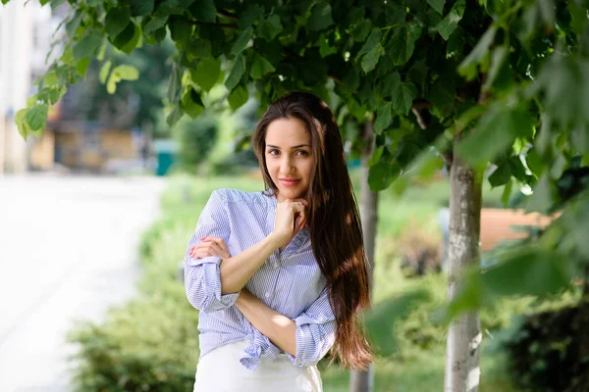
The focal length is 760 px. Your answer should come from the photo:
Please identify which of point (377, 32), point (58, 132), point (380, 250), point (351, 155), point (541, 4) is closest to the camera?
point (541, 4)

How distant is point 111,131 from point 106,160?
85.4 inches

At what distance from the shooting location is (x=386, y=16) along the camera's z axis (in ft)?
6.88

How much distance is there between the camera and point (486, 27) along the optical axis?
2.26m

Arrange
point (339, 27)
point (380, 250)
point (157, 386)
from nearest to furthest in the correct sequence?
point (339, 27)
point (157, 386)
point (380, 250)

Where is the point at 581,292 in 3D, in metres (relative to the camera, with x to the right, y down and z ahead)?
(1.83, 0.61, 4.85)

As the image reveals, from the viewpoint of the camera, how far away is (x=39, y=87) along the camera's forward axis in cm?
243

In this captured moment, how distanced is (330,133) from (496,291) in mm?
1414

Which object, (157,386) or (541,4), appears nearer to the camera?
(541,4)

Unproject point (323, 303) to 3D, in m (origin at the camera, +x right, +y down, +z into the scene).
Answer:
(0.08, 0.29, 2.04)

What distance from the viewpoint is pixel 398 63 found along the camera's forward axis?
77.5 inches

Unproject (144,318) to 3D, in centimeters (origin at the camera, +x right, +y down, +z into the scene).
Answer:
(-113, 93, 578)

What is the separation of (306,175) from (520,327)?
361 centimetres

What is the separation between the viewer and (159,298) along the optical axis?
6.32m

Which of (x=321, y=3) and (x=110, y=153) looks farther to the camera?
(x=110, y=153)

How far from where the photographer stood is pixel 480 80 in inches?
91.7

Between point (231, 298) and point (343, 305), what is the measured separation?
11.9 inches

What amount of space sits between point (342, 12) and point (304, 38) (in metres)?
0.35

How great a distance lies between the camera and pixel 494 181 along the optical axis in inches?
87.0

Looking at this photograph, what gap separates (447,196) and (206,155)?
1344 cm

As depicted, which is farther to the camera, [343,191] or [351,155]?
[351,155]

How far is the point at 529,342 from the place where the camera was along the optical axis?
516cm

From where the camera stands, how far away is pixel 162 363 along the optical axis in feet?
16.6
